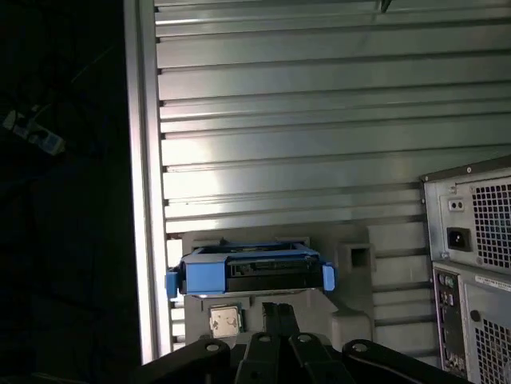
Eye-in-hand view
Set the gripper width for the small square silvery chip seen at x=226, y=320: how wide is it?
About 3.4 centimetres, judging by the image.

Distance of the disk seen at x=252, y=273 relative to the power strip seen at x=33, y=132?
About 128.7 centimetres, straight-line.

